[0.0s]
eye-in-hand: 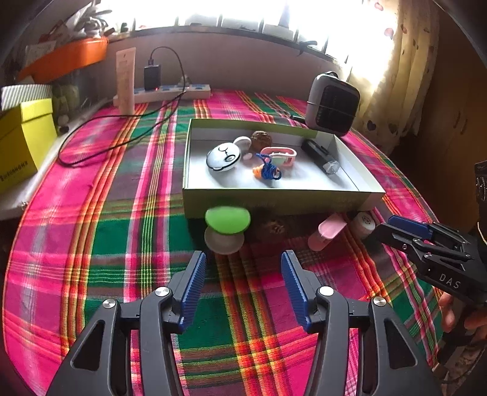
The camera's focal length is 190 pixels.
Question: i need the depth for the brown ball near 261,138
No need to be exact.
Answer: Approximately 9 inches.

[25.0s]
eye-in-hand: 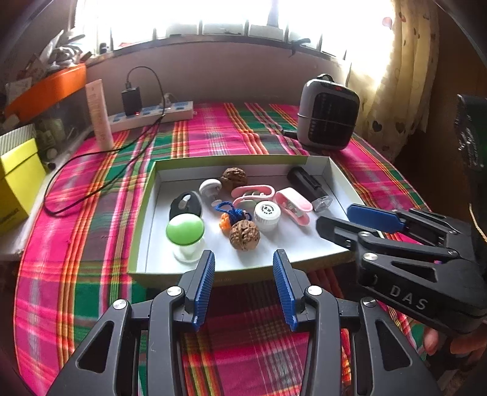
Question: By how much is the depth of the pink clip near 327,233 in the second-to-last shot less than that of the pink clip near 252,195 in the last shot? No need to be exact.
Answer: 2 inches.

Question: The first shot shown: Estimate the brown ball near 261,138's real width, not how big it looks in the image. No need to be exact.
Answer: Approximately 1 inch.

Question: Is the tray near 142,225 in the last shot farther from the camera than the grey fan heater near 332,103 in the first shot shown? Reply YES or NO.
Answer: NO.

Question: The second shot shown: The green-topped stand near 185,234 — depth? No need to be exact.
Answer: Approximately 6 inches.

